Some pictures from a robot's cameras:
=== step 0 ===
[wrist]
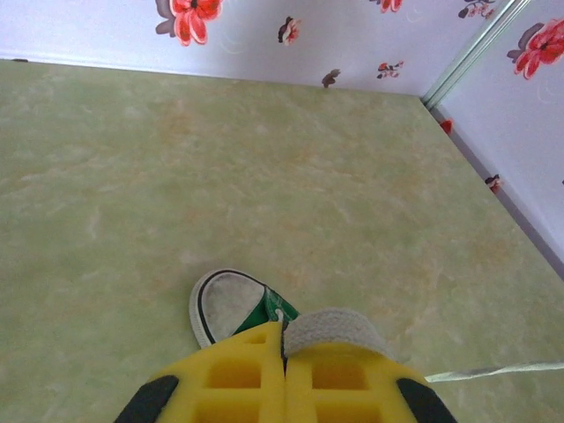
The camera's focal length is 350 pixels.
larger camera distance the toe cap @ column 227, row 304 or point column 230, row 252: point column 230, row 252
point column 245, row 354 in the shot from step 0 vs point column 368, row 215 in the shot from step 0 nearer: point column 245, row 354 in the shot from step 0
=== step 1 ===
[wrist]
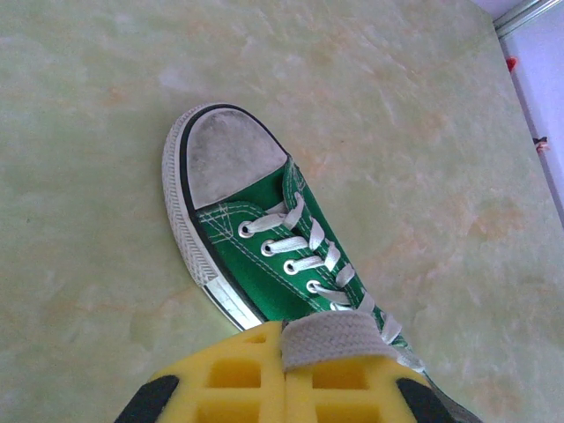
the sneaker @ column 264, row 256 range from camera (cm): 19.6
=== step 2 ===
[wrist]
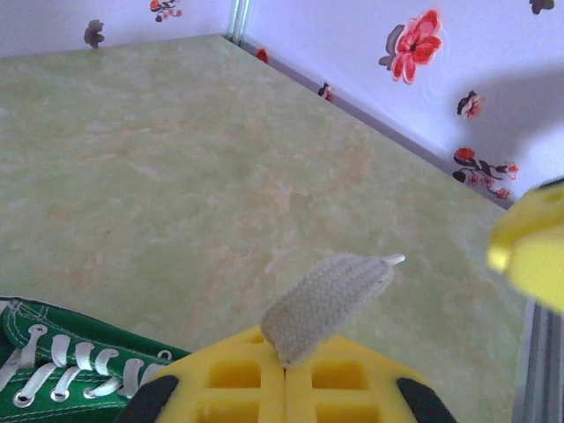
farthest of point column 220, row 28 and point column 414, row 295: point column 220, row 28
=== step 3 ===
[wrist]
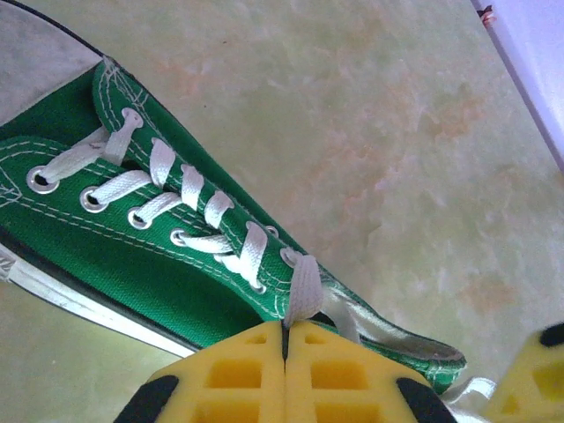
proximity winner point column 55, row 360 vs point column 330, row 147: point column 55, row 360
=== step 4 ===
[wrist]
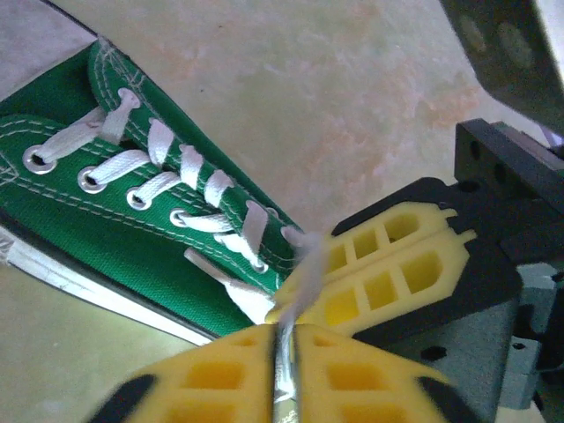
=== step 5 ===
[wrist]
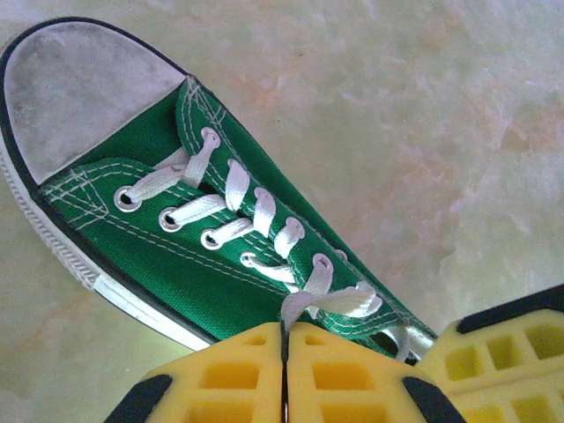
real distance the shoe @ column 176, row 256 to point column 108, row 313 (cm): 4.1
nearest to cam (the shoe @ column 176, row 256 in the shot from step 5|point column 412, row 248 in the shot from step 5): shoe @ column 176, row 256 in the shot from step 5
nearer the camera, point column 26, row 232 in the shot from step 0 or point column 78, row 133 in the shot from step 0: point column 26, row 232 in the shot from step 0
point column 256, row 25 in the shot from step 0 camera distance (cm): 51.4
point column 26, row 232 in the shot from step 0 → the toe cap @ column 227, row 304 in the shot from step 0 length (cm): 19.9
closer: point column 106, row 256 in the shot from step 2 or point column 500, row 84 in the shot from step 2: point column 106, row 256 in the shot from step 2
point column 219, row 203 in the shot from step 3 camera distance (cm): 12.6
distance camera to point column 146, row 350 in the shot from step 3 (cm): 14.9
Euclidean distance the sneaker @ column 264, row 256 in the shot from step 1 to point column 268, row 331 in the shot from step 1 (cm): 11.3
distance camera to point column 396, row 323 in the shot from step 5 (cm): 12.7
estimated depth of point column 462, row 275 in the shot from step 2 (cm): 41.2
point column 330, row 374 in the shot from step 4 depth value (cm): 6.5
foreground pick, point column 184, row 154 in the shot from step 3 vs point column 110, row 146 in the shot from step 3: point column 110, row 146 in the shot from step 3
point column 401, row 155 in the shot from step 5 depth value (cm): 23.8
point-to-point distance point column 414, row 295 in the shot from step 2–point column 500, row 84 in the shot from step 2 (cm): 39.3
